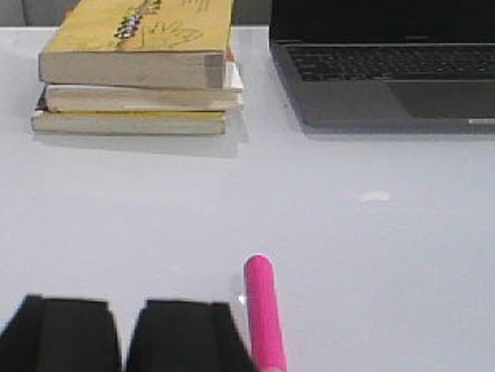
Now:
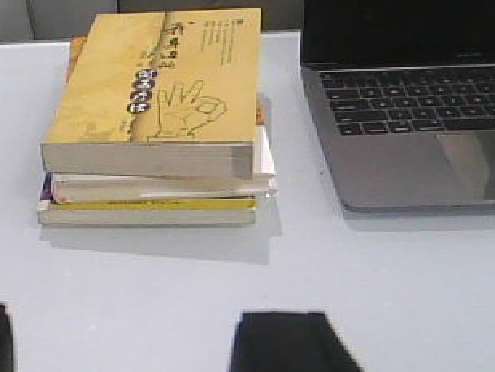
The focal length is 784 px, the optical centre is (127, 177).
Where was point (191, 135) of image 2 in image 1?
[170, 47]
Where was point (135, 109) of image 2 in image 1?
[122, 36]
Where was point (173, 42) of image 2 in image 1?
[157, 2]
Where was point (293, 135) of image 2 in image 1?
[262, 86]
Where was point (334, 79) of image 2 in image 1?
[298, 50]
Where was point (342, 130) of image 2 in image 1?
[303, 78]
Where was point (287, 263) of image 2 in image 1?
[252, 159]
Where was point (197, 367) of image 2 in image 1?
[170, 217]
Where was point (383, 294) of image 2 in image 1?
[335, 177]
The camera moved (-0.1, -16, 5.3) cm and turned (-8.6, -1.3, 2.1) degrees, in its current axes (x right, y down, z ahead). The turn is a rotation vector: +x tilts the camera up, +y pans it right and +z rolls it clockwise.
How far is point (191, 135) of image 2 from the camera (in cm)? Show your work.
Same point in image 1: (170, 47)
Lens distortion: small
Corrected for the turn = (170, 47) rotated by (8.6, 1.3, -2.1) degrees = (183, -80)
Shift in y = -80 - 135 = -215 px
Pixels from centre = -80 - 177 = -257 px
Depth = (focal length * move down - pixels from centre * move ahead) / shift = (784 * (-16) - (-257) * 5.3) / (-215) = (-12544 - (-1362.1)) / (-215) = -11181.9 / (-215) = 52.0 cm
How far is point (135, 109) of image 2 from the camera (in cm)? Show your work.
Same point in image 1: (122, 36)
Lens distortion: small
Corrected for the turn = (122, 36) rotated by (8.6, 1.3, -2.1) degrees = (132, -90)
Shift in y = -90 - 109 = -199 px
Pixels from centre = -90 - 177 = -267 px
Depth = (focal length * move down - pixels from centre * move ahead) / shift = (784 * (-16) - (-267) * 5.3) / (-199) = (-12544 - (-1415.1)) / (-199) = -11128.9 / (-199) = 55.9 cm
